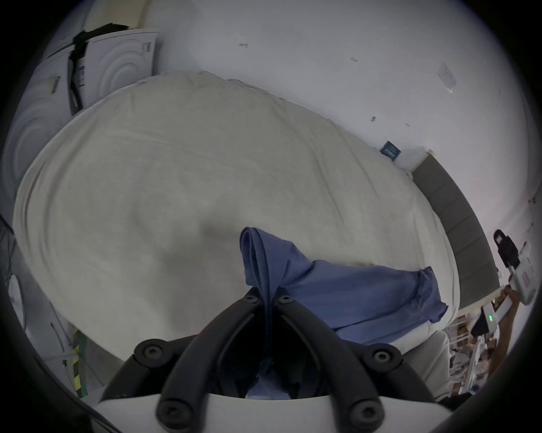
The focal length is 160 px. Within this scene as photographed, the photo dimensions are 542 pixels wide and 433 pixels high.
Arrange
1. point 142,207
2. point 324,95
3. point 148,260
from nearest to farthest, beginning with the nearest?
point 148,260, point 142,207, point 324,95

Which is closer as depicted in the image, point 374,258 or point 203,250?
point 203,250

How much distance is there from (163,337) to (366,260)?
1.153 feet

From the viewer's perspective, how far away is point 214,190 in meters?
0.241

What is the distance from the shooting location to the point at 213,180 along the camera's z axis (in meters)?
0.251

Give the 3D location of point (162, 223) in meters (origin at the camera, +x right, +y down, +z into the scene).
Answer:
(-0.145, 0.008, 0.183)

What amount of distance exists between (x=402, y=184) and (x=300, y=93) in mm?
833

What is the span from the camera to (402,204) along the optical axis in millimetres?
529

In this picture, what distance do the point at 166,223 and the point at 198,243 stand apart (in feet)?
0.176

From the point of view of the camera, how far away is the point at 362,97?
757 mm

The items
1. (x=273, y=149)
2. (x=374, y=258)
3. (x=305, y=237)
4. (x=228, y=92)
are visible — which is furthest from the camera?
(x=228, y=92)

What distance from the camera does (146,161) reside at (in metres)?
0.219

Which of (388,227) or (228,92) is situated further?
(228,92)

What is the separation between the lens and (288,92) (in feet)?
2.713

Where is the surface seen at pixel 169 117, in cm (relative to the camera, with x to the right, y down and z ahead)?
(-25.9, -25.4, 30.4)

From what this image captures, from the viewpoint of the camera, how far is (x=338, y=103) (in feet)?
2.726

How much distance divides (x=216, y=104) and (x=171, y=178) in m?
0.366

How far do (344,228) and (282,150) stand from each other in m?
0.233

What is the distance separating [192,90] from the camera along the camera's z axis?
45.1cm

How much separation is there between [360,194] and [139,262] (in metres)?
0.499

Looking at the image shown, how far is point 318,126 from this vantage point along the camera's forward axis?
24.87 inches

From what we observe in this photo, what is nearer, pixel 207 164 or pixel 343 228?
pixel 207 164

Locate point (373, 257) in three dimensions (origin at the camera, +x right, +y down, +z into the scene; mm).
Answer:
(221, 86, 295)
